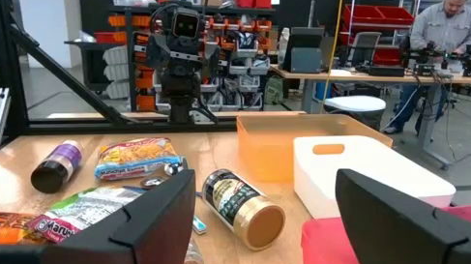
Which horizontal direction does the packet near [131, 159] take toward the orange bin near [268, 133] in this image, right or left? -> right
If the gripper fingers can only open to 3.2 centimetres, is the packet narrow enough to fit between them? -> No
